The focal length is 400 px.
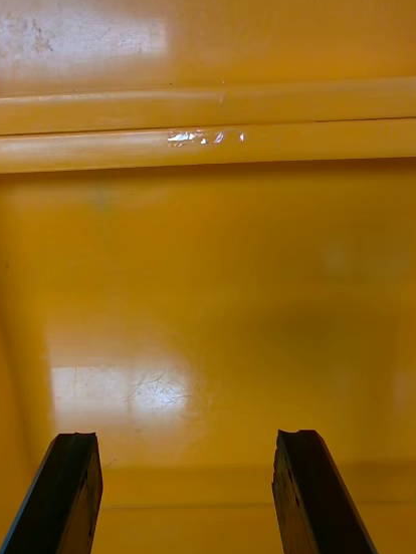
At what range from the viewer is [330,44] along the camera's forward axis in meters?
0.203

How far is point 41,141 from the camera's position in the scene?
0.157 metres

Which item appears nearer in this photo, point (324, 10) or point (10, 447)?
point (324, 10)

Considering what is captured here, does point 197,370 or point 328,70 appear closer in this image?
point 328,70

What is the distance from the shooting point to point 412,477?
1.020ft

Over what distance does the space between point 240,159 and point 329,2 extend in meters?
0.109

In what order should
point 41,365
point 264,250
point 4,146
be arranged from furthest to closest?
1. point 41,365
2. point 264,250
3. point 4,146

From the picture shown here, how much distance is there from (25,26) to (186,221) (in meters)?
0.134

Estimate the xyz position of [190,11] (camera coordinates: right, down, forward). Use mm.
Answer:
(-9, -137, 195)

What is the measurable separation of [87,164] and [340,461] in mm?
277

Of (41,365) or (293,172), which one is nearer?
(293,172)

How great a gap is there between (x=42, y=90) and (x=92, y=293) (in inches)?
4.78

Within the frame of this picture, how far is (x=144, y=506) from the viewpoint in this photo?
0.316m

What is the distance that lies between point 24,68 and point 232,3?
11.5 cm

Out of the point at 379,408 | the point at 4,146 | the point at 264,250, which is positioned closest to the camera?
the point at 4,146

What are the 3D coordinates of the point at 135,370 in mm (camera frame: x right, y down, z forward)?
(-50, 64, 271)

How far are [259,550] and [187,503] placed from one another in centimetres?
6.3

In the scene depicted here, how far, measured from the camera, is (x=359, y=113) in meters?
0.157

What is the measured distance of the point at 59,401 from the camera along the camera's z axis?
0.912ft

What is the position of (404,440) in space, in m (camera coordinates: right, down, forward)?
(0.143, 0.119, 0.298)

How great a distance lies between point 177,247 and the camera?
240 millimetres

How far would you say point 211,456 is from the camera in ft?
0.981

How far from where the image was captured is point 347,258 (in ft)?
0.808
